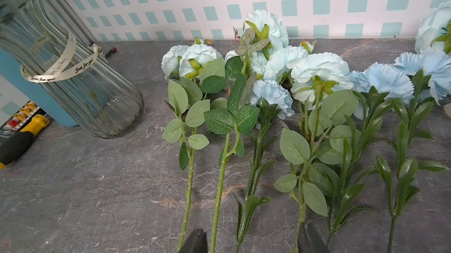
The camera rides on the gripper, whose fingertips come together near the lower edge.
Q1. Give the fingertip-relative position of the cream ribbon located at 58,67, gripper frame.
a) right: 0.247 meters, then up: 0.020 meters, then forward: 0.217 meters
b) left: 0.247 meters, then up: 0.020 meters, then forward: 0.217 meters
A1. b

